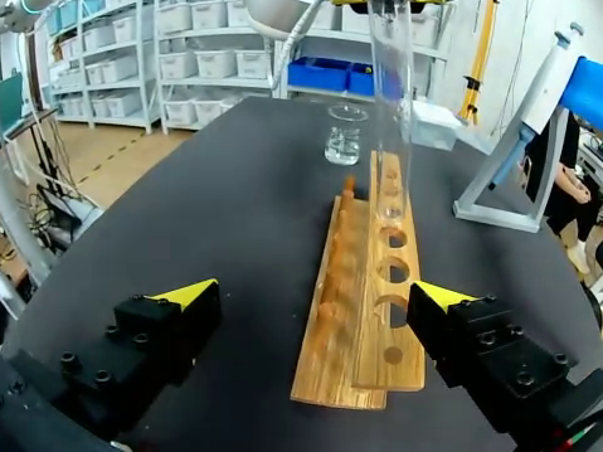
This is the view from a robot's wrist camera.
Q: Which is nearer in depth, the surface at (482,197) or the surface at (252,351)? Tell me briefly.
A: The nearer one is the surface at (252,351).
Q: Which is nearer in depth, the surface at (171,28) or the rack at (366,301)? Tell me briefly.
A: The nearer one is the rack at (366,301).
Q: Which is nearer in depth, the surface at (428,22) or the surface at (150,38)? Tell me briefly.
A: The nearer one is the surface at (428,22).
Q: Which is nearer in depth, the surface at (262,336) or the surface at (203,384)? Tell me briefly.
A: The nearer one is the surface at (203,384).
